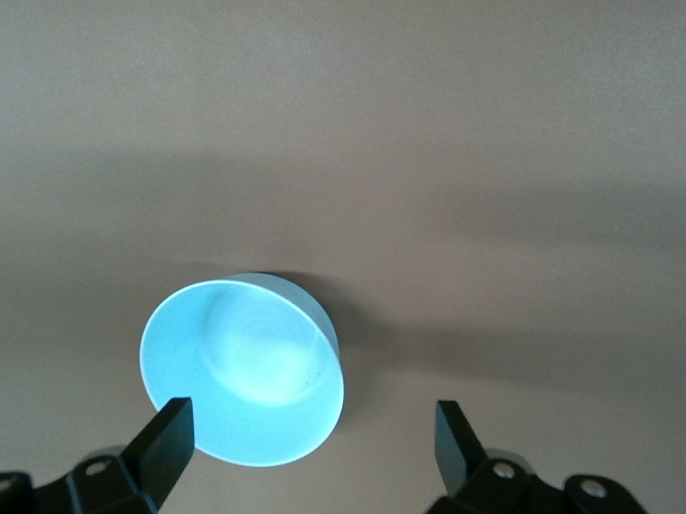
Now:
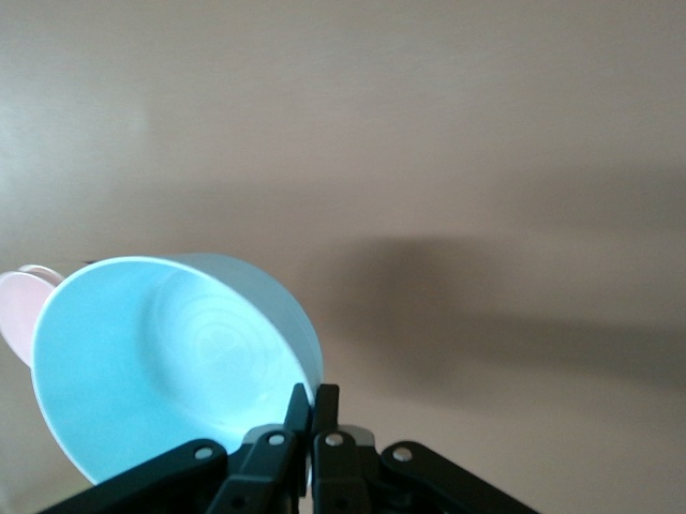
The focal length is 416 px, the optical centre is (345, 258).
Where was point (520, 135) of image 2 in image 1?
[7, 155]
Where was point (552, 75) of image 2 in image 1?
[18, 108]
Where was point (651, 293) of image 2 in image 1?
[122, 293]
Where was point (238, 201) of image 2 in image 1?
out of view
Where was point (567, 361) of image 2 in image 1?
[84, 347]
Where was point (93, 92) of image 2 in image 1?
out of view
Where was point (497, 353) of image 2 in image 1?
[35, 341]
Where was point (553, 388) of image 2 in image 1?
[80, 369]
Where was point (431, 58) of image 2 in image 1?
out of view
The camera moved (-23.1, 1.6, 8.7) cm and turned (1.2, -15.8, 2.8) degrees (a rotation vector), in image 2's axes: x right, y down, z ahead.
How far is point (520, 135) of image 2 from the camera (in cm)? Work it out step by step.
In image 1: (7, 155)
Lens distortion: small
Without the rotation = (7, 155) rotated by (-1.2, 15.8, -2.8) degrees = (163, 191)
Disparity in x = 163 - 520 = -357 px
Pixels from centre = 163 - 345 = -182 px
Depth = (focal length * move right - pixels from centre * move ahead) / disparity = (416 * (-23.1) - (-182) * 8.7) / (-357) = (-9609.6 - (-1583.4)) / (-357) = -8026.2 / (-357) = 22.5 cm
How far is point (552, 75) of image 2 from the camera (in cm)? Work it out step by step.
In image 1: (18, 108)
Lens distortion: small
Without the rotation = (18, 108) rotated by (-1.2, 15.8, -2.8) degrees = (170, 151)
Disparity in x = 170 - 552 = -382 px
Pixels from centre = 170 - 345 = -175 px
Depth = (focal length * move right - pixels from centre * move ahead) / disparity = (416 * (-23.1) - (-175) * 8.7) / (-382) = (-9609.6 - (-1522.5)) / (-382) = -8087.1 / (-382) = 21.2 cm
